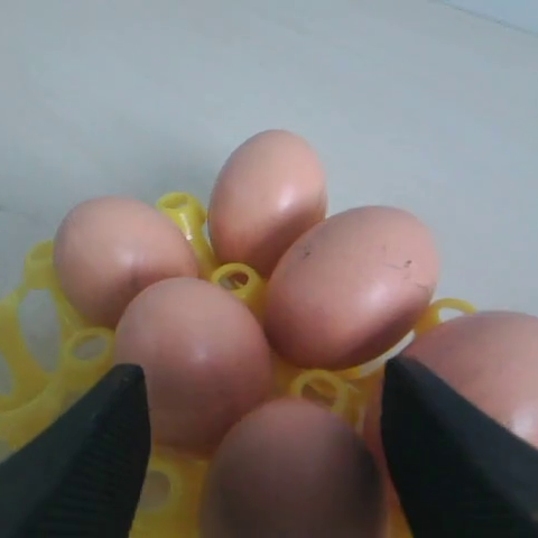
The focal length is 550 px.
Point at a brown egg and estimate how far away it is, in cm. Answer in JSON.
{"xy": [270, 189], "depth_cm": 18.5}
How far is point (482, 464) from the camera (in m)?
0.075
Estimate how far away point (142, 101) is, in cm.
34.0
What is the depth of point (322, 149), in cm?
29.9
